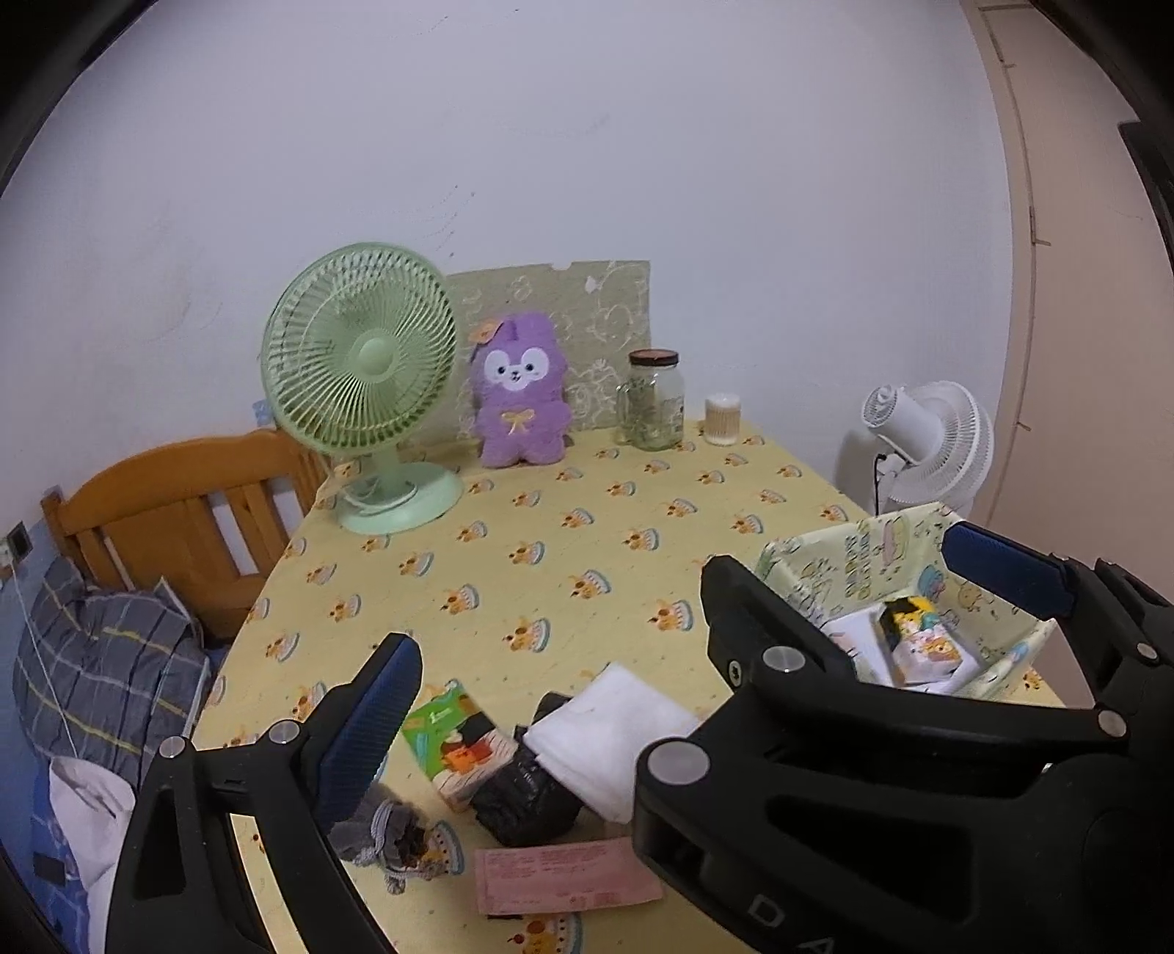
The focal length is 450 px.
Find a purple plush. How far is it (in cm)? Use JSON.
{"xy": [519, 393], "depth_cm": 59.1}
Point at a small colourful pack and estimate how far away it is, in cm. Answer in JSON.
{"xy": [921, 643], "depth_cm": 25.0}
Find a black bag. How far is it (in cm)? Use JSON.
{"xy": [525, 797], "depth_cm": 20.2}
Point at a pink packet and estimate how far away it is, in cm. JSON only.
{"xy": [566, 874], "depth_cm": 17.1}
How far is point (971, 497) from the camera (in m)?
0.60
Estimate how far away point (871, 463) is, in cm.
89.7
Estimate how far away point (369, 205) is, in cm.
49.4
